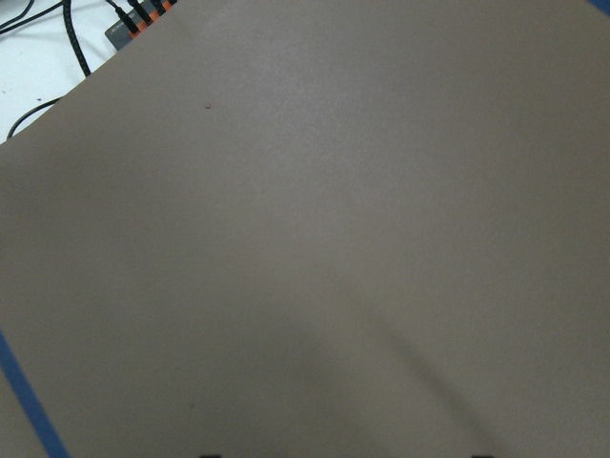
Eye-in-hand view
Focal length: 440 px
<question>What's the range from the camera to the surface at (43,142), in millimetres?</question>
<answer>The depth is 293 mm.</answer>
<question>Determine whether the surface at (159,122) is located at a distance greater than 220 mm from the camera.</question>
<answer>yes</answer>
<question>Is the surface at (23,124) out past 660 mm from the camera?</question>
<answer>no</answer>
